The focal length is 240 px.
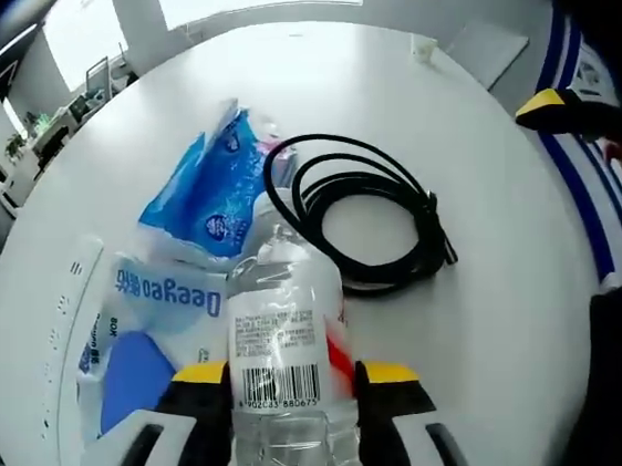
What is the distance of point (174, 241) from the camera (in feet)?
0.456

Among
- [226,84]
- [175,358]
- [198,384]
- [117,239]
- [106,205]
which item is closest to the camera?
[198,384]

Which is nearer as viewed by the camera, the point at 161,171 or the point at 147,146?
the point at 161,171

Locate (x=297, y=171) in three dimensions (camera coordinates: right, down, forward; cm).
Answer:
(-1.3, -5.7, 21.1)

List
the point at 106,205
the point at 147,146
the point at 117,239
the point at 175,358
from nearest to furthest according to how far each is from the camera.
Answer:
the point at 175,358
the point at 117,239
the point at 106,205
the point at 147,146

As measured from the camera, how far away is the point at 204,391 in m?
0.067

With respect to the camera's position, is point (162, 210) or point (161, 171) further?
point (161, 171)

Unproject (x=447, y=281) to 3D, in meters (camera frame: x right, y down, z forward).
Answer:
(0.100, 0.033, 0.148)

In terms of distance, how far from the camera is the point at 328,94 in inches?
11.68

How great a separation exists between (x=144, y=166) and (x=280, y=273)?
28.8cm

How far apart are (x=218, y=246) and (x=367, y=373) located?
12.3 cm

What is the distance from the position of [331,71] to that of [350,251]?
1.194 ft

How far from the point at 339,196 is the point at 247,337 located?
134 mm

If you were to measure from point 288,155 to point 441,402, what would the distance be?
0.775ft

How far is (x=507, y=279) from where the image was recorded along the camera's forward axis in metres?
0.142

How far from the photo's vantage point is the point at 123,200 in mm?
226

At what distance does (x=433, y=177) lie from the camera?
20.1 centimetres

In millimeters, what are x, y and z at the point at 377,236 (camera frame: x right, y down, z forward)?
(50, 2, 170)

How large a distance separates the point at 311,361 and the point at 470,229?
17.3 centimetres

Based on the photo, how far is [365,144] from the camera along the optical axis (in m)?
0.226

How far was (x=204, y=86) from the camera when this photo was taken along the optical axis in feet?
1.242

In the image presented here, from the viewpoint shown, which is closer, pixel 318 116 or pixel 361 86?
pixel 318 116

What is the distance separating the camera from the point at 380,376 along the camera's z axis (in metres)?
0.079
